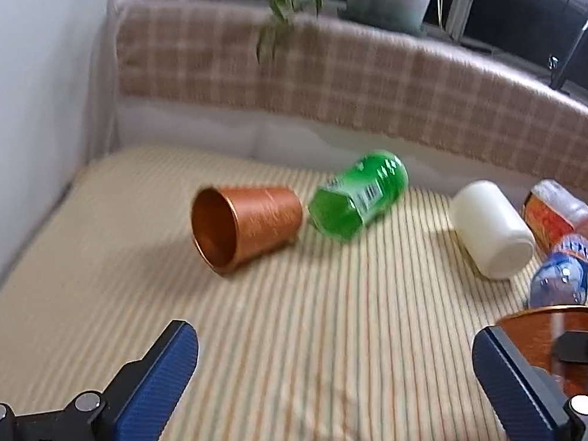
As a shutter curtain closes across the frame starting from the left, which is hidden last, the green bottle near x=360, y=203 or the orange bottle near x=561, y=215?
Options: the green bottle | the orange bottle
the orange bottle

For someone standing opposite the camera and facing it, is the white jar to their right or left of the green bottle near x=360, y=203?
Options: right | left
left

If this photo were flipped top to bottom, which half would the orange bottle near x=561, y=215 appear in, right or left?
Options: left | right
right

